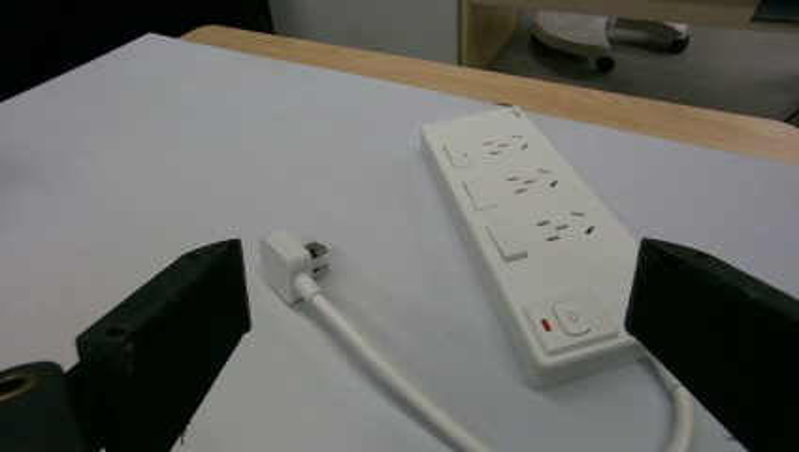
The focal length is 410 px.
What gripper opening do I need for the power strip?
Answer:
about 88 millimetres
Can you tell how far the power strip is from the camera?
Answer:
about 235 millimetres
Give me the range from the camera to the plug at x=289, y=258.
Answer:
about 232 millimetres
